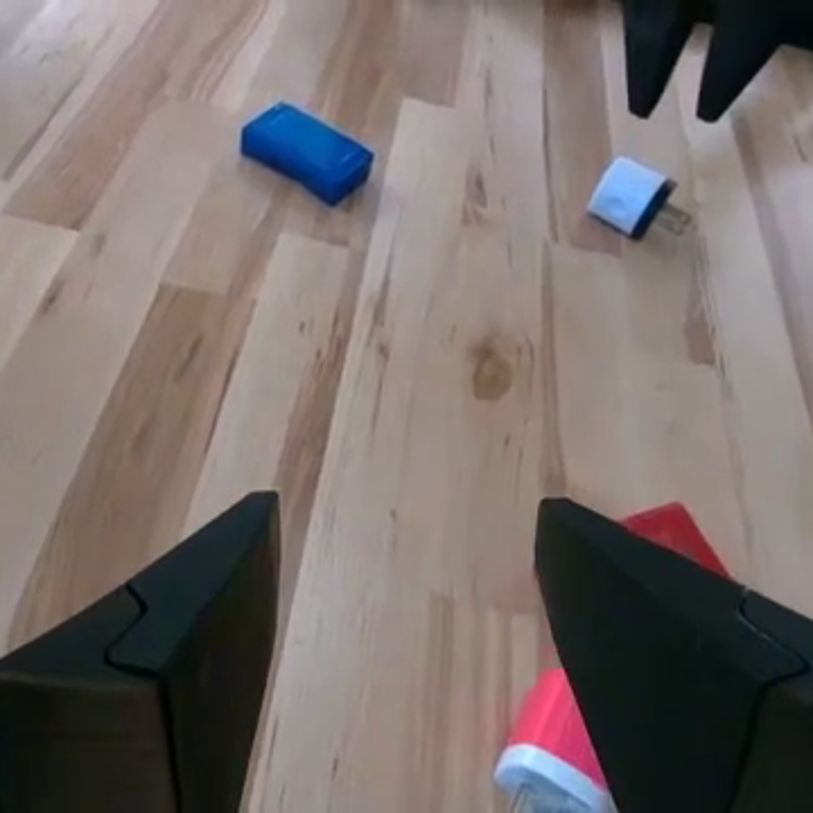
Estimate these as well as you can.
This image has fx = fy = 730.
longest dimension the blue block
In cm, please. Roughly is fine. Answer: 7 cm
